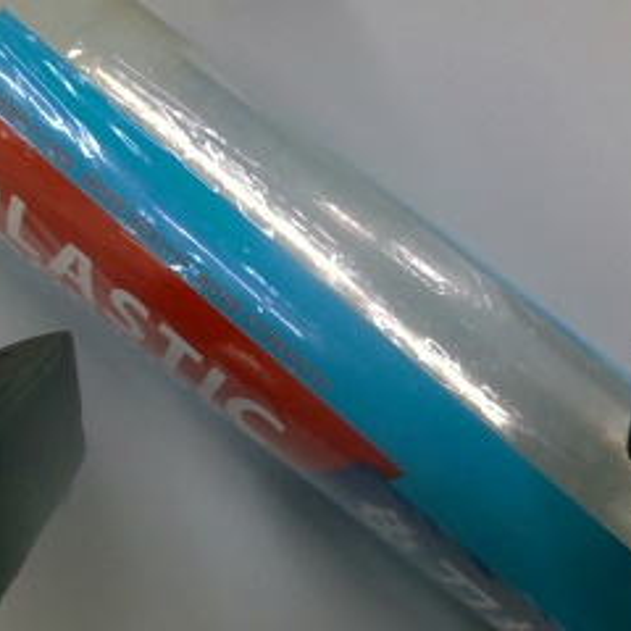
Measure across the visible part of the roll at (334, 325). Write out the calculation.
Actual span ≈ 5.9 cm
Edges: (247, 434), (420, 220)
Apparent span = √((420 - 247)² + (434 - 220)²) = 275 px
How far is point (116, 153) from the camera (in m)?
0.111
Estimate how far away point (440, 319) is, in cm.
11.3
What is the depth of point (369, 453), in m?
0.113
